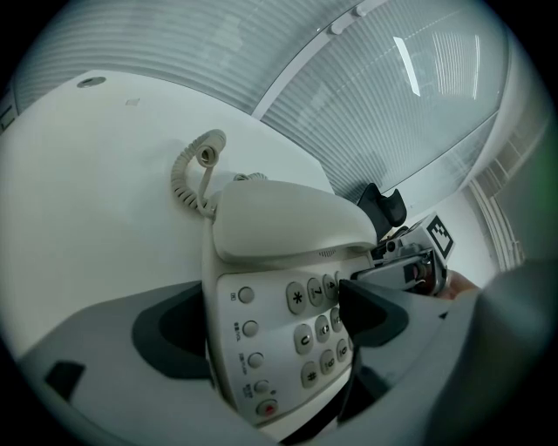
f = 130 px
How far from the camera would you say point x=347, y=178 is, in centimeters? Approx. 71.9 centimeters
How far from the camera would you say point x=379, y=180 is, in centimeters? Approx. 77.9 centimeters
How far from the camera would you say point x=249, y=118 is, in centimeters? Approx. 29.4 centimeters
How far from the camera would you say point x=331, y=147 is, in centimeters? Approx. 51.4 centimeters
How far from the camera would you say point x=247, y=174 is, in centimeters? Approx. 20.3 centimeters
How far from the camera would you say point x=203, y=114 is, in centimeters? Approx. 19.4 centimeters
